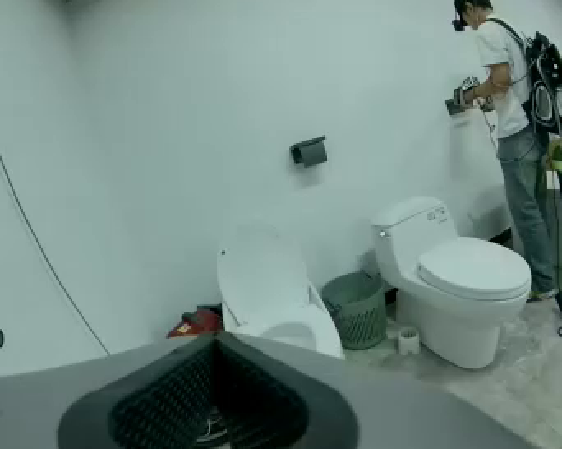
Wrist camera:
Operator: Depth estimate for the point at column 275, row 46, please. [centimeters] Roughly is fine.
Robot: It's roughly 127cm from the lens.
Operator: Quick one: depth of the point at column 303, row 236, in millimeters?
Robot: Estimated at 1463mm.
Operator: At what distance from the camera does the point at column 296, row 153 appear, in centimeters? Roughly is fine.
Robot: It's 135cm away.
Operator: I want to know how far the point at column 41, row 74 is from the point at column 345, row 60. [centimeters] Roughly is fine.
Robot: I get 168cm.
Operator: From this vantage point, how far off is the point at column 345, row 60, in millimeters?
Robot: About 1352mm from the camera.
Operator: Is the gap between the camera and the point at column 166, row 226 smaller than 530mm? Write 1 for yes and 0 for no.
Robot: 0
